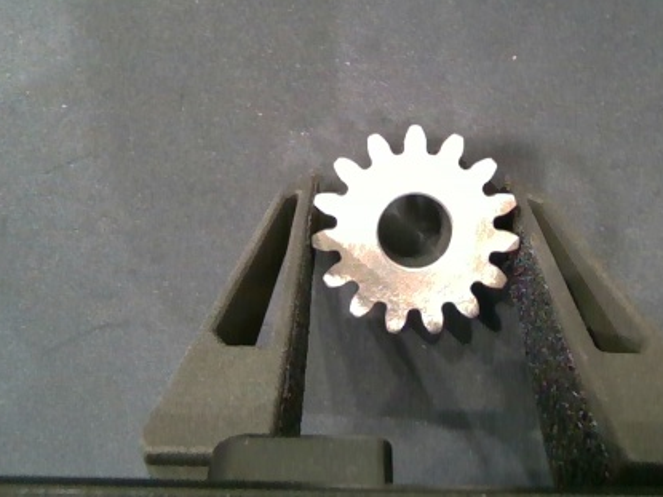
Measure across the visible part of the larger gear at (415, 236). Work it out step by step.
Actual size: about 3.8 cm
Opposite edges: (413, 308), (420, 128)
Size in the image = sqrt((420 - 413)^2 + (308 - 128)^2) = 180 px
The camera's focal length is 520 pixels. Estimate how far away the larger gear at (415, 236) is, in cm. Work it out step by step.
Depth = focal length * actual size / size in the image = 520 * 3.8 / 180 = 11.0 cm
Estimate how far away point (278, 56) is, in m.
0.132
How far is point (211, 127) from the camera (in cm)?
13.3
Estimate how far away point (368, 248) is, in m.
0.109
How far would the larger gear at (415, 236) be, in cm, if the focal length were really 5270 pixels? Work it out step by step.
Depth = focal length * actual size / size in the image = 5270 * 3.8 / 180 = 111.3 cm
